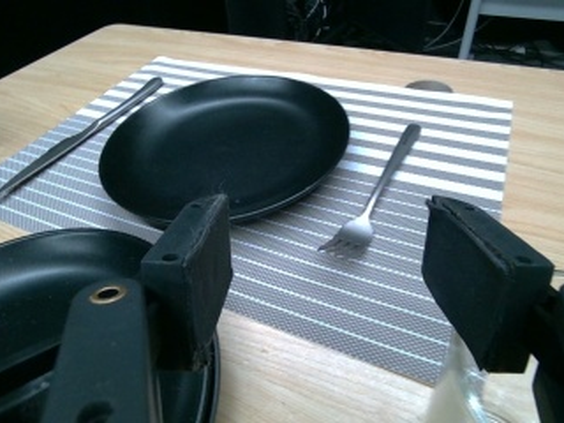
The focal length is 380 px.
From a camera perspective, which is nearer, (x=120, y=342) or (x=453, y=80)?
(x=120, y=342)

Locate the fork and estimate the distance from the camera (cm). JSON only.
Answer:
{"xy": [374, 198], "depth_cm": 28.4}

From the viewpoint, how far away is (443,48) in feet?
5.64

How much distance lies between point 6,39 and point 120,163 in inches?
41.89

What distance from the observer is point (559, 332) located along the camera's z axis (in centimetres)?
6.4

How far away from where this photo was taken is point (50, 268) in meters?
0.25

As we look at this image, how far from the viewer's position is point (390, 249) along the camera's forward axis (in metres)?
0.26

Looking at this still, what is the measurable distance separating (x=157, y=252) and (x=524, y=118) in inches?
14.82

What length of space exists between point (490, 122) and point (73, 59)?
0.56 metres

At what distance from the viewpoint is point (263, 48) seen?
1.697ft

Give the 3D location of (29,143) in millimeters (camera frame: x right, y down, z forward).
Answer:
(-263, -71, 407)

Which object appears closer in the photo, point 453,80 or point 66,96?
point 453,80

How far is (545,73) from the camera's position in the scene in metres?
0.40

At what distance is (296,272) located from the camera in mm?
252

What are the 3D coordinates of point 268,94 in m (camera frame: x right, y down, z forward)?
(-0.013, -0.118, 0.388)

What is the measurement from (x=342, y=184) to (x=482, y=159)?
118 mm

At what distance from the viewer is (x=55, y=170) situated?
1.208ft

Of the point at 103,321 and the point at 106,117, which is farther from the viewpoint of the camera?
the point at 106,117
